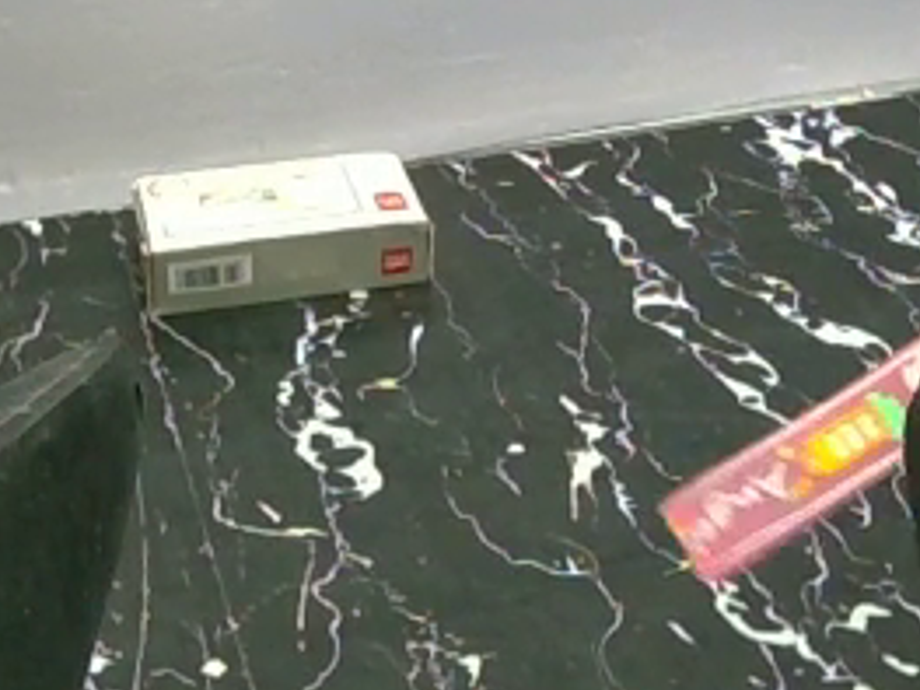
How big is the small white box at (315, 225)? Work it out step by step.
Physical size ≈ 11.1 cm
Edges: (144, 247), (425, 212)
Size in the image = sqrt((425 - 144)^2 + (247 - 212)^2) = 283 px
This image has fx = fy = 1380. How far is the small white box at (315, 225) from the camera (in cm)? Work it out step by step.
Depth = focal length * physical size / size in the image = 1380 * 11.1 / 283 = 54.1 cm
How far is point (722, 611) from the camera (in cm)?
44.0
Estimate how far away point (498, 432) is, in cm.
50.2
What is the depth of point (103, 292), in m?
0.55
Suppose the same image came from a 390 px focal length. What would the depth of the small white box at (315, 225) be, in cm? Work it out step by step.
Depth = focal length * physical size / size in the image = 390 * 11.1 / 283 = 15.3 cm
